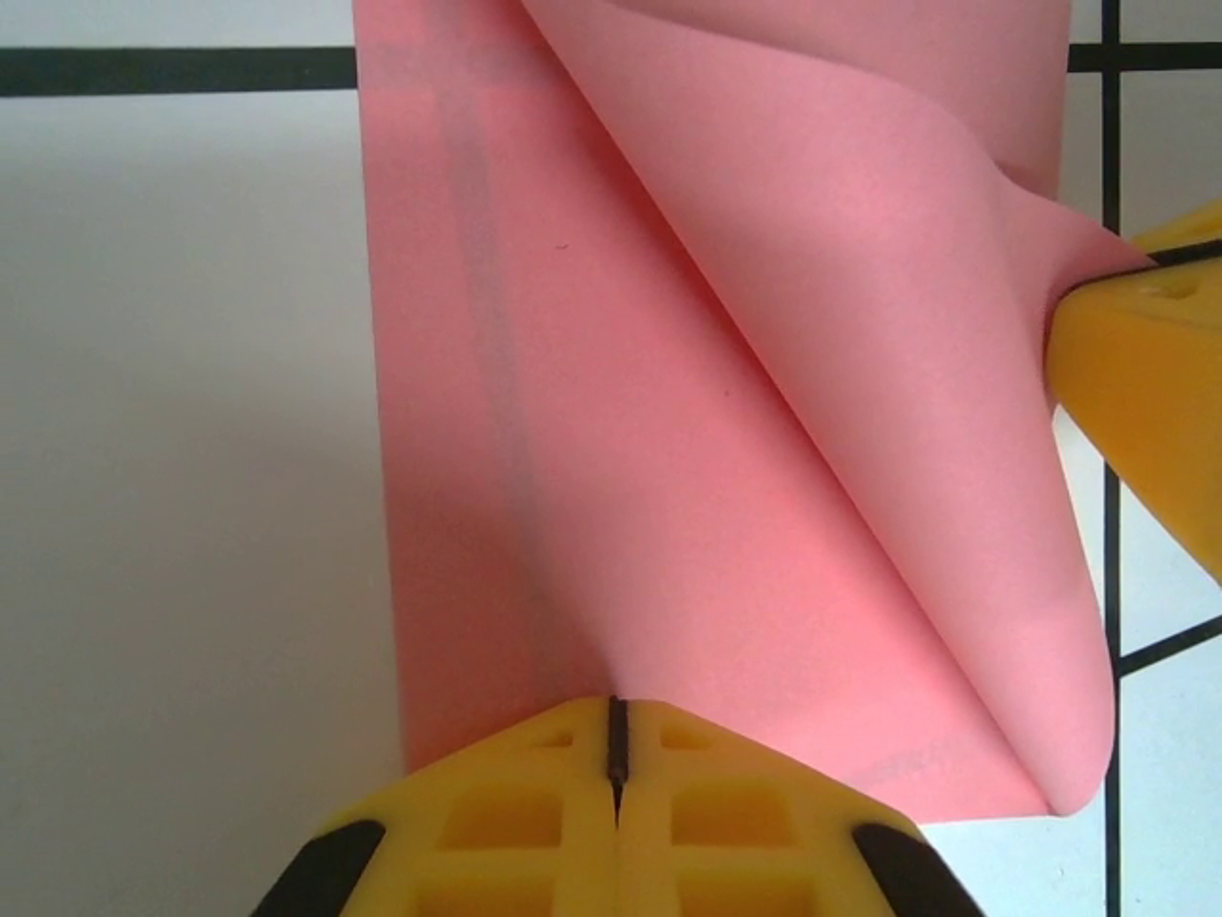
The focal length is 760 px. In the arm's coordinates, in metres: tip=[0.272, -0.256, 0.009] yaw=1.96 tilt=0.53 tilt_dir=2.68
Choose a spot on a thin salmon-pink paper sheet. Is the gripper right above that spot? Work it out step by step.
Thin salmon-pink paper sheet: at (722, 266)
Where the gripper would land: (612, 730)
Offset right in the picture ≈ 0.007 m
Offset up in the picture ≈ 0.057 m
Picture right, in the arm's axes = (cos(yaw), sin(yaw)) = (cos(1.96), sin(1.96)) = (-0.379, 0.925)
Picture up, in the arm's axes = (-sin(yaw), cos(yaw)) = (-0.925, -0.379)
Move = offset right × picture right + offset up × picture up = 0.007 × (-0.379, 0.925) + 0.057 × (-0.925, -0.379) = (-0.055, -0.015) m
New position = tip + move = (0.272, -0.256) + (-0.055, -0.015) = (0.217, -0.271) m
Length of the move = √((-0.055)² + (-0.015)²) = 0.057 m
Lined up (within 0.02 m)? 0.057 ≥ 0.02, so no
